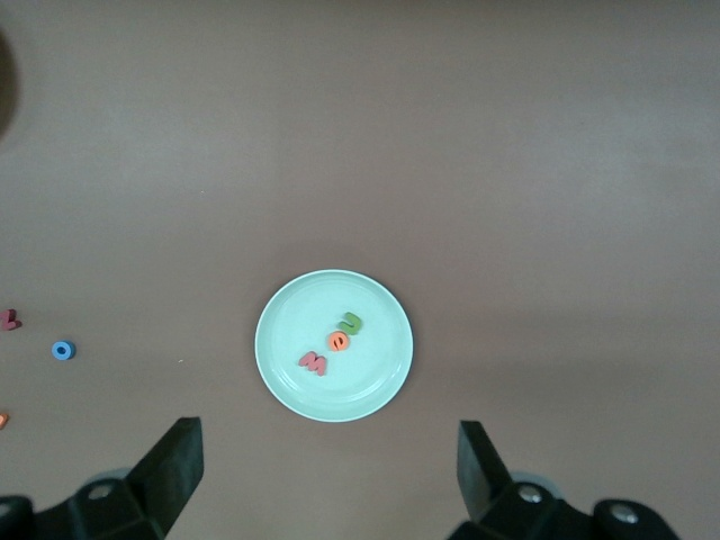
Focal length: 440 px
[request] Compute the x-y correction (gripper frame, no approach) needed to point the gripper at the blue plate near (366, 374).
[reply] Right: 1.9 cm, then down: 12.1 cm
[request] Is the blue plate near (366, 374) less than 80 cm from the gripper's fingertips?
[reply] Yep
